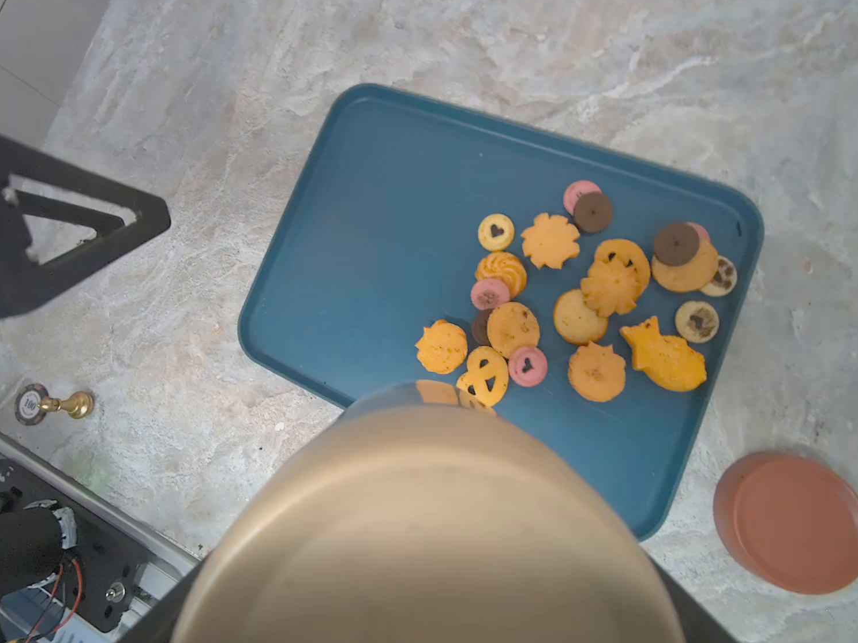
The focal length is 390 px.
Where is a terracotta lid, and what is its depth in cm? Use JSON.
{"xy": [792, 523], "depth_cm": 26.3}
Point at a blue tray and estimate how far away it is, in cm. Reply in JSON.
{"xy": [379, 235], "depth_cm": 36.1}
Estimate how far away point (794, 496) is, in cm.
26.5
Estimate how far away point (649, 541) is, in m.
0.291
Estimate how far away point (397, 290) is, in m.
0.350
